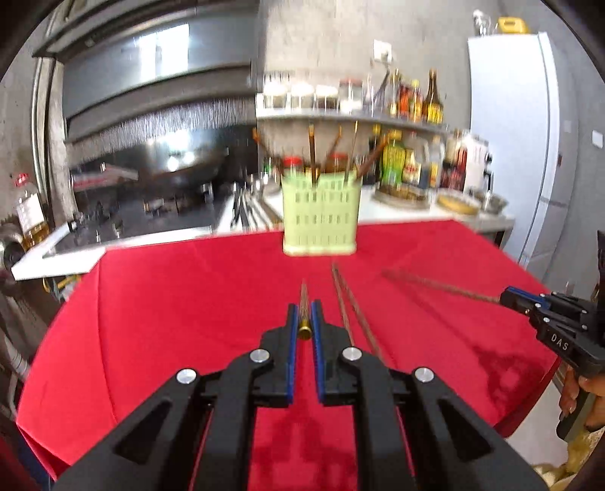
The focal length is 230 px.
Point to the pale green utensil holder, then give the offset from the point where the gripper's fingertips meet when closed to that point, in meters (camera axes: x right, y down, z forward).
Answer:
(319, 215), offset (0.031, -0.103, 0.271)

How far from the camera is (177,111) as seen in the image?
2.214 ft

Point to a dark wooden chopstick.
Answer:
(303, 298)

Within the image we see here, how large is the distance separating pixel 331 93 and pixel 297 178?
48.8 cm

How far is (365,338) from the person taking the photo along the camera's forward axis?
26.3cm

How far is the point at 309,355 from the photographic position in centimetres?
24.6

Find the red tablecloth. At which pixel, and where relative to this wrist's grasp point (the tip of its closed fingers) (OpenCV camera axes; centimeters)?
(170, 302), offset (-20.1, 3.9, 18.1)

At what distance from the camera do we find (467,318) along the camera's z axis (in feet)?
0.899

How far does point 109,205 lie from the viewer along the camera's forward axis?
66.2 centimetres

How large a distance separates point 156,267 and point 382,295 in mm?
409

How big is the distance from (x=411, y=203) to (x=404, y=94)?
1.683ft

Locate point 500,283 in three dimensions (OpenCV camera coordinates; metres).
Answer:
(0.394, 0.057, 0.337)

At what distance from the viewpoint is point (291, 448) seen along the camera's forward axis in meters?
0.153

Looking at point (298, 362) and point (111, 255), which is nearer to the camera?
point (298, 362)

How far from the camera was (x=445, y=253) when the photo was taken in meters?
0.431

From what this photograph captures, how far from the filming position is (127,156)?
69.9 cm

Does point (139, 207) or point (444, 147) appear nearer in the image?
point (139, 207)

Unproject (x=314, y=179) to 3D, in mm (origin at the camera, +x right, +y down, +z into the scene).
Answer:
(21, -124, 375)

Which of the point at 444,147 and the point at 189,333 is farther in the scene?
the point at 444,147

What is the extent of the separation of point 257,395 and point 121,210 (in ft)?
3.142

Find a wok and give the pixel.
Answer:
(182, 166)
